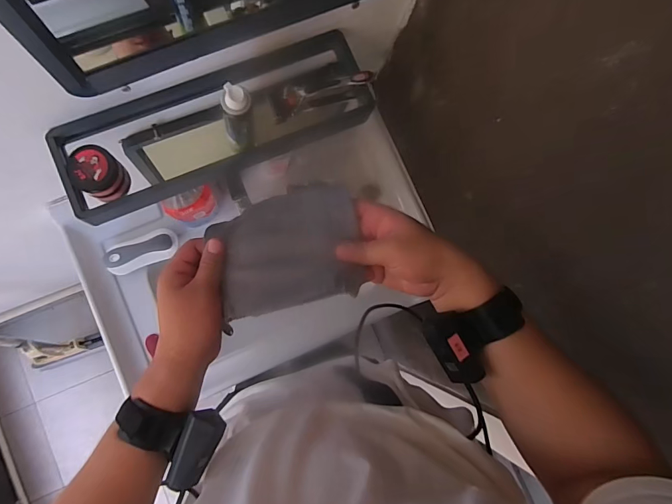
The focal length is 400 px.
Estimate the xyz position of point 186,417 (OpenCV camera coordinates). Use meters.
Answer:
(-0.142, 0.156, 0.365)

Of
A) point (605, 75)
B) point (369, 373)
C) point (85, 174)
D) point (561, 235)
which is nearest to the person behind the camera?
point (605, 75)

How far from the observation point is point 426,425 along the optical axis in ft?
1.375

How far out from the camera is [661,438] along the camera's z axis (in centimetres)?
46.9

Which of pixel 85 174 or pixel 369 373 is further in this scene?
pixel 369 373

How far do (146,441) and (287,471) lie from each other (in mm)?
129

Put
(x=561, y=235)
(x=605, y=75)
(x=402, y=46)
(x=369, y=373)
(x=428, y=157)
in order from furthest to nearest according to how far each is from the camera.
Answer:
(x=428, y=157)
(x=402, y=46)
(x=369, y=373)
(x=561, y=235)
(x=605, y=75)

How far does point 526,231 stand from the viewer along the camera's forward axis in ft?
1.776

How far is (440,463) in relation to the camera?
0.383 metres

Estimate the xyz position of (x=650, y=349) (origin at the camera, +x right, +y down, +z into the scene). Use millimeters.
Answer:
(322, 101, 454)

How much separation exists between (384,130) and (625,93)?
0.457 metres

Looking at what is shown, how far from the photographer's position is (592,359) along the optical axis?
1.696ft

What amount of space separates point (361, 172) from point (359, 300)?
10.06 inches

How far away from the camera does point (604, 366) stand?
508mm

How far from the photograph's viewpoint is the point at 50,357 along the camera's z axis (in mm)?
1199

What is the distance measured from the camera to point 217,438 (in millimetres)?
364

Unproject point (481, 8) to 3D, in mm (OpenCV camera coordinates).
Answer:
(159, -269, 465)

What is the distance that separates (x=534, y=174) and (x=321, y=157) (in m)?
0.417

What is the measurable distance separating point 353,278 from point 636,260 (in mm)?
272

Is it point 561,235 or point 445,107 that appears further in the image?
point 445,107

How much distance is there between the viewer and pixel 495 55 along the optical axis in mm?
476

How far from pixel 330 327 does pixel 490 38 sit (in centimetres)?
52.0

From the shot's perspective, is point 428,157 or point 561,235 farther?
point 428,157
